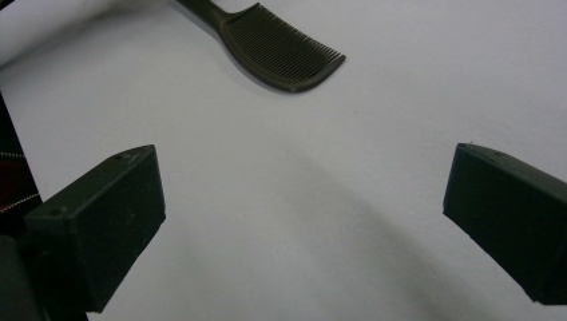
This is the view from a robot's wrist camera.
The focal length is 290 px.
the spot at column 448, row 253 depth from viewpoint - 125 mm.
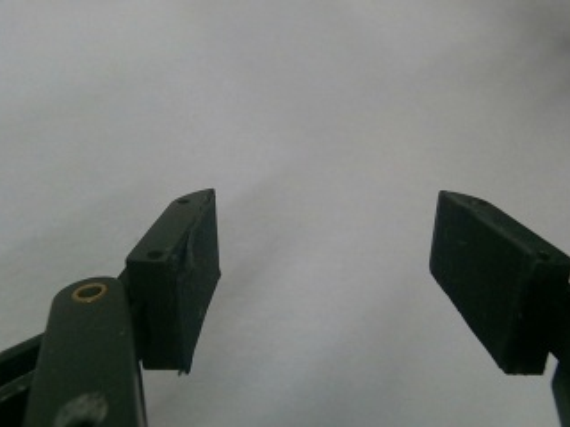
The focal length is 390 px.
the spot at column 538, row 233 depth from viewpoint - 210 mm.
